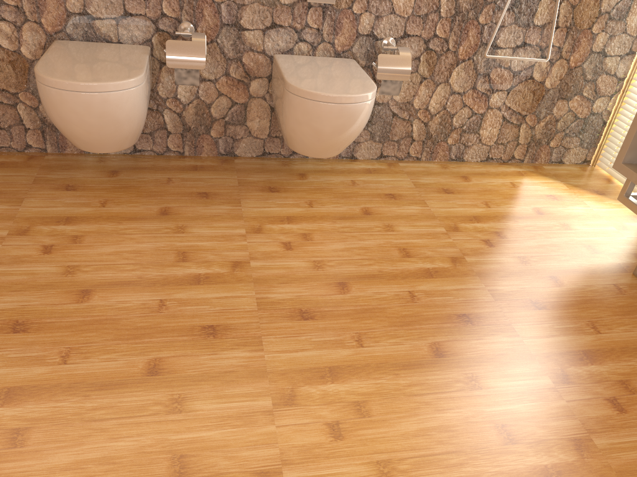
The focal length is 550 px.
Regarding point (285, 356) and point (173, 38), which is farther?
point (173, 38)

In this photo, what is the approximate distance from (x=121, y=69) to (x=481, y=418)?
5.47ft

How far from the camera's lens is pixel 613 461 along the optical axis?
4.64 feet

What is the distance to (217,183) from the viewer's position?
2.42 metres

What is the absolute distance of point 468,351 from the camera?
170 cm

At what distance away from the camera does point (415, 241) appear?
2.20 meters

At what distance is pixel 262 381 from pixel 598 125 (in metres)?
2.40

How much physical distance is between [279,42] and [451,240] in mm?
1120

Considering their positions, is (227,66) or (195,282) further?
(227,66)

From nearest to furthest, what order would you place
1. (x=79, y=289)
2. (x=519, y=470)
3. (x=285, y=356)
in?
(x=519, y=470)
(x=285, y=356)
(x=79, y=289)

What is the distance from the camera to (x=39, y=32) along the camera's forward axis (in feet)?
7.15

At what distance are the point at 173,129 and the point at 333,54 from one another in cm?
80

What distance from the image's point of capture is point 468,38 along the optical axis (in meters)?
2.53

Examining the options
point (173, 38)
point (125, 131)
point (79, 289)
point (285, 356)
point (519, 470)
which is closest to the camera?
point (519, 470)

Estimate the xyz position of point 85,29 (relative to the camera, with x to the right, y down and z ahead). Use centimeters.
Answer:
(-93, -84, 221)

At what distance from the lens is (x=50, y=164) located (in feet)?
7.86

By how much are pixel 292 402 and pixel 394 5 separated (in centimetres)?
176

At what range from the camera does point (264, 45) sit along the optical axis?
2375 millimetres

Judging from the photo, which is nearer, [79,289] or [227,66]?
[79,289]

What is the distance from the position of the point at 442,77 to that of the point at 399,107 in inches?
9.5

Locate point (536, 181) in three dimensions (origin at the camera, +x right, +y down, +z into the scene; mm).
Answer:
(1121, -296, 2836)

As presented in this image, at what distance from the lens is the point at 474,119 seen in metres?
2.77

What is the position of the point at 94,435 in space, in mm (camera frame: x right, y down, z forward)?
(-532, 468, 1307)
